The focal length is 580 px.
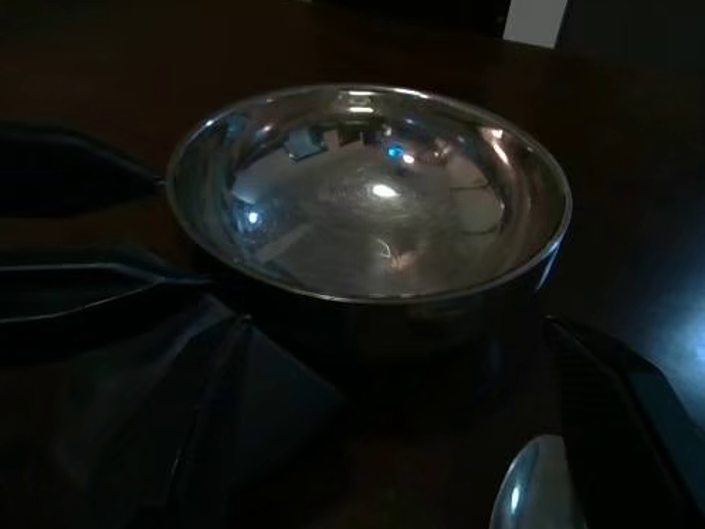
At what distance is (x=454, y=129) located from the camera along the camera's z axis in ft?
0.88

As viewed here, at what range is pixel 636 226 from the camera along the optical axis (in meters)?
0.31

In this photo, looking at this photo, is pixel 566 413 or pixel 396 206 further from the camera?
pixel 396 206

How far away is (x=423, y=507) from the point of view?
0.605 feet

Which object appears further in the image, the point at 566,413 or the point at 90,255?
the point at 90,255

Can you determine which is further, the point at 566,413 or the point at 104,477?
the point at 566,413

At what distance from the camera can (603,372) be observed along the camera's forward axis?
0.09 metres

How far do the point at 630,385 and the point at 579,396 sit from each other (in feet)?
0.04

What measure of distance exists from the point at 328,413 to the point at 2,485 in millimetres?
107

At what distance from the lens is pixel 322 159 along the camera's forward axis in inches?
10.54

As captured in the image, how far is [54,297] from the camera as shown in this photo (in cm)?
12.7

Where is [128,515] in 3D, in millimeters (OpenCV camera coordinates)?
(-25, 28, 62)

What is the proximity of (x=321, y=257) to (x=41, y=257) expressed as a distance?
0.388ft

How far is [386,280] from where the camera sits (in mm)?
227

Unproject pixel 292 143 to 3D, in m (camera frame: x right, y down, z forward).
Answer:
(-0.028, -0.057, 0.268)

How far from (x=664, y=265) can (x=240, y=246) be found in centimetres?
21.1

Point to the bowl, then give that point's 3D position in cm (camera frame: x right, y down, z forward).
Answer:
(369,196), at (0.8, -3.1, 26.0)

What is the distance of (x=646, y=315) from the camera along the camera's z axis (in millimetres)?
263
